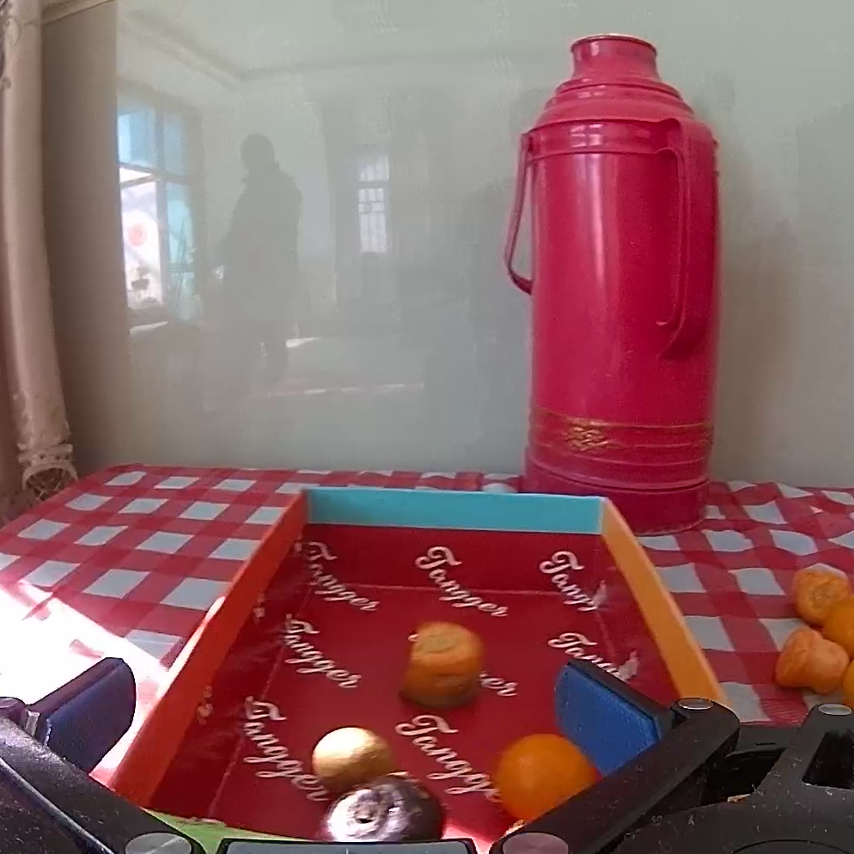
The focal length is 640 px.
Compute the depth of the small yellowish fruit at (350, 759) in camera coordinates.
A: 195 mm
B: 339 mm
A: 195 mm
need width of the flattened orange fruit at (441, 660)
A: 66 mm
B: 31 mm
B: 31 mm
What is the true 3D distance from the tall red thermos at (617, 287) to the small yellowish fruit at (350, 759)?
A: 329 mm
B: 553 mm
A: 329 mm
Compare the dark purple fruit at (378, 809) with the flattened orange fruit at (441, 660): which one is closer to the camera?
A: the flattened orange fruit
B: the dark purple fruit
B: the dark purple fruit
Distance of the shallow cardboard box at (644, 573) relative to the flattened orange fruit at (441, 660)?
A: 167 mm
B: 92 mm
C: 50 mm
B: 92 mm
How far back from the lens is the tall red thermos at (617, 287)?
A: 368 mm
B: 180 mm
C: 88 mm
A: 368 mm
